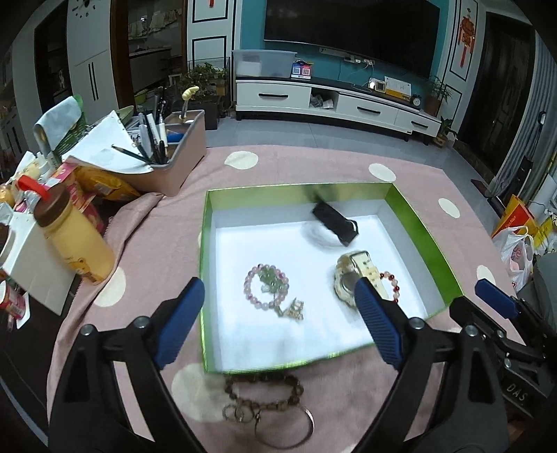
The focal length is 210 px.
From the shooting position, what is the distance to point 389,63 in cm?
139.9

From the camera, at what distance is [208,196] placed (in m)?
0.250

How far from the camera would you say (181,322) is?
80mm

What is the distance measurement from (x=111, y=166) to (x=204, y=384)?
0.302m

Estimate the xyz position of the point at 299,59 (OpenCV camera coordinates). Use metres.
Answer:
(0.187, -1.443, 1.516)

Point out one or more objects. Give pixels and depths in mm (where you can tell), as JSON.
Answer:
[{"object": "pink cloth", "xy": [313, 164], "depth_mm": 432}, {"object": "green box", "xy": [423, 223]}]

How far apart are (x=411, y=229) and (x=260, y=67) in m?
1.649

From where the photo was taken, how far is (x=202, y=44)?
132.2 cm

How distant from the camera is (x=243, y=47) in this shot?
4.620 feet

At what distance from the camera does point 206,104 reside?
53.70 inches

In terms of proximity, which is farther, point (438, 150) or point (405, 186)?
point (438, 150)

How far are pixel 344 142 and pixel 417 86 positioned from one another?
4.042 feet

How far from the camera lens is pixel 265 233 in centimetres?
30.3

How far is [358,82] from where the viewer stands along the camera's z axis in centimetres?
164.7

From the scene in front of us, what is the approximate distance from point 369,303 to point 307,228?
227mm

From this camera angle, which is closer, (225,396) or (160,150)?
(225,396)

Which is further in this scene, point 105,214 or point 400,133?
point 400,133

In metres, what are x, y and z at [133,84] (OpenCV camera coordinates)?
(-1.889, -1.773, 1.880)
